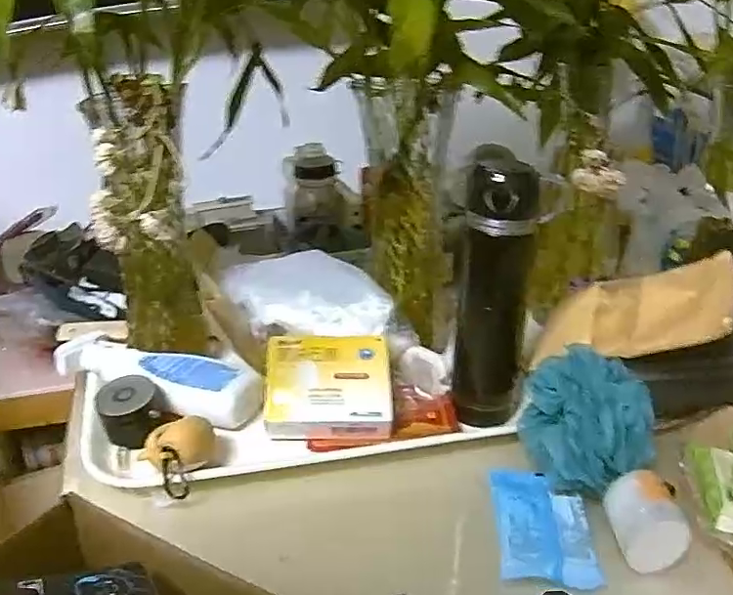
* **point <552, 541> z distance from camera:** 512 mm.
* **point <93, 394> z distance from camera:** 684 mm.
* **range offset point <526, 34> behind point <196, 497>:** 170 mm.
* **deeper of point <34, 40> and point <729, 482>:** Point <34, 40>.
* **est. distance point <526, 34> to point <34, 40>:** 786 mm.
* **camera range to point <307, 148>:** 1087 mm.
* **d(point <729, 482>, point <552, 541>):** 171 mm.
